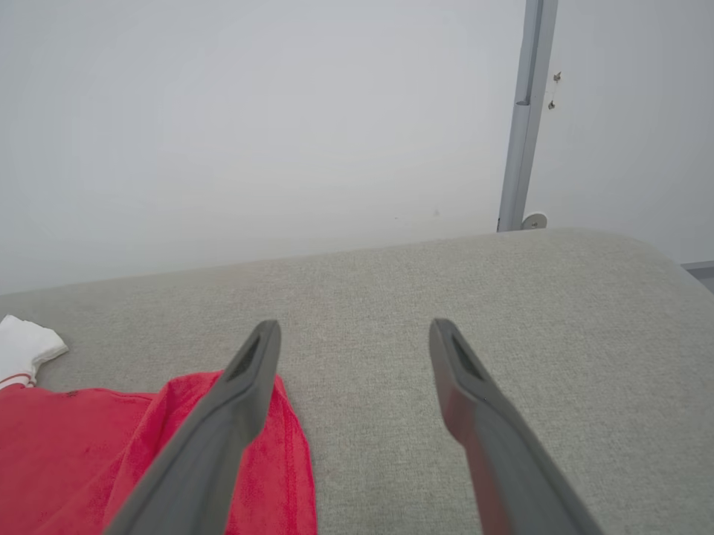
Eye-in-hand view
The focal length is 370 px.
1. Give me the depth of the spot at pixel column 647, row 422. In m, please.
~0.246 metres
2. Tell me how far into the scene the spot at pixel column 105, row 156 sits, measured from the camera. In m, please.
~0.520 metres
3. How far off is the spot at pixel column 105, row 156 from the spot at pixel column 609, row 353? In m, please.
~0.653 metres
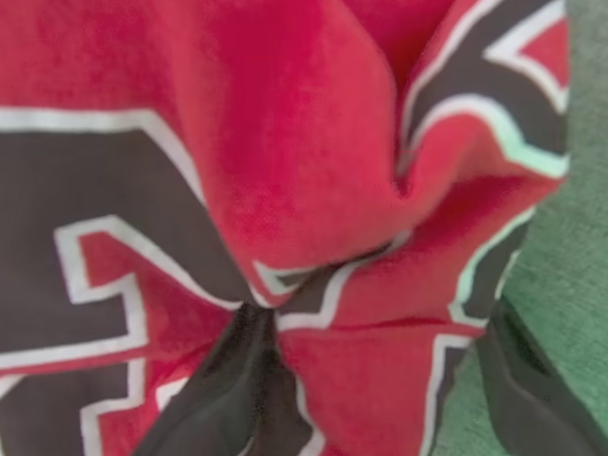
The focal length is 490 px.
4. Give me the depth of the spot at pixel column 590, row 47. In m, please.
~0.071 metres
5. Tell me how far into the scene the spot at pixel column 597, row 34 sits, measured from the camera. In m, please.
~0.070 metres
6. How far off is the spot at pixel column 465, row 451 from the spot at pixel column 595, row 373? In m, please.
~0.031 metres
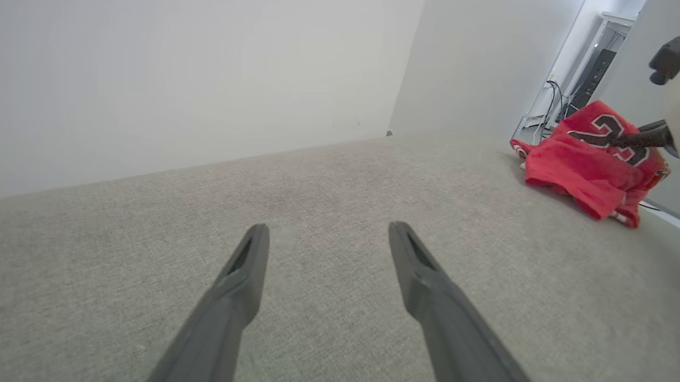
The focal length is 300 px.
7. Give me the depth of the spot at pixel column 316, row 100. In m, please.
~0.551 metres
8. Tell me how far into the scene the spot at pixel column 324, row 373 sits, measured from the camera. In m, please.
~0.149 metres
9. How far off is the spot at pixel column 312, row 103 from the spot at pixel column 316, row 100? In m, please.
~0.011 metres
